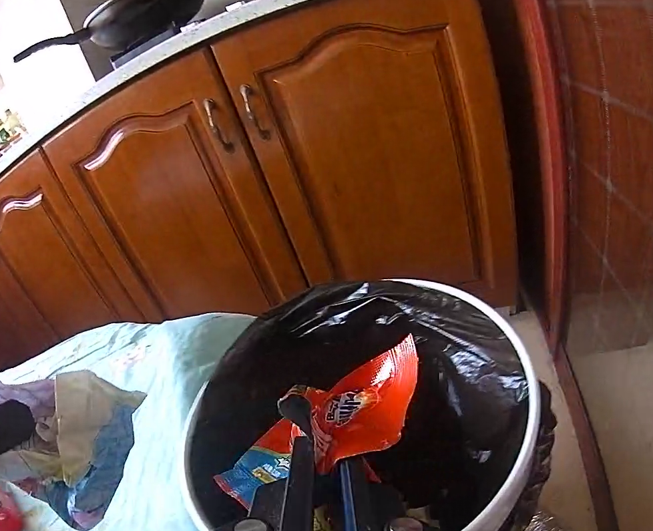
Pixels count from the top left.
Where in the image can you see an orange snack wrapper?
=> (366,406)
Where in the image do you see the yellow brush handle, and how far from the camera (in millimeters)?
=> Not in this picture.
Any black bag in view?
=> Yes.
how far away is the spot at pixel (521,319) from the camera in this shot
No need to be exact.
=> 886mm.
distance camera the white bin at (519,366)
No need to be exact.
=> 191mm.
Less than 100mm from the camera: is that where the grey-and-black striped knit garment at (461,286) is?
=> No grey-and-black striped knit garment visible.
